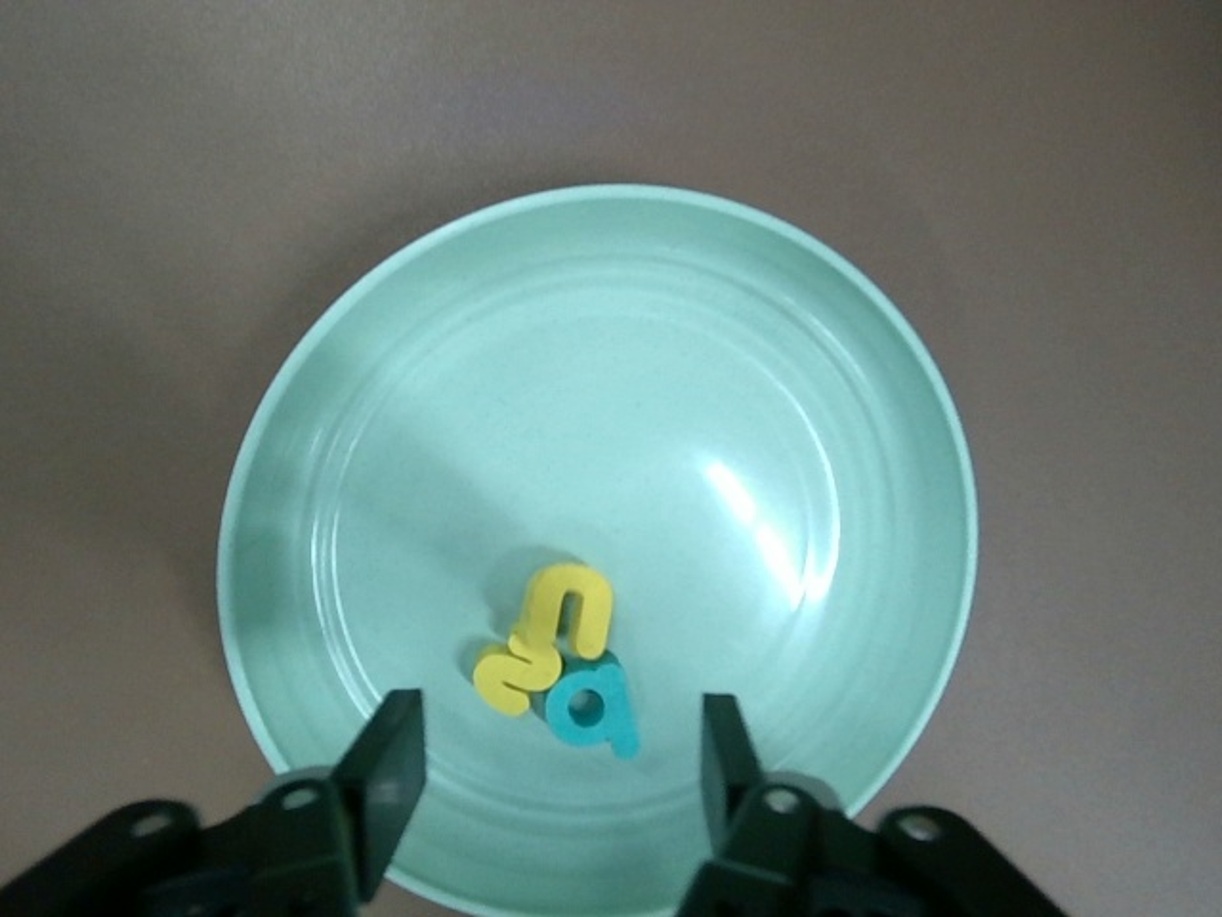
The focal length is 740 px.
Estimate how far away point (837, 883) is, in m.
0.10
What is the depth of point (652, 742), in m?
0.22
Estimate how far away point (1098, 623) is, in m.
0.25
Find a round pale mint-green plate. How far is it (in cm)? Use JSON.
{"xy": [596, 554], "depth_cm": 20.8}
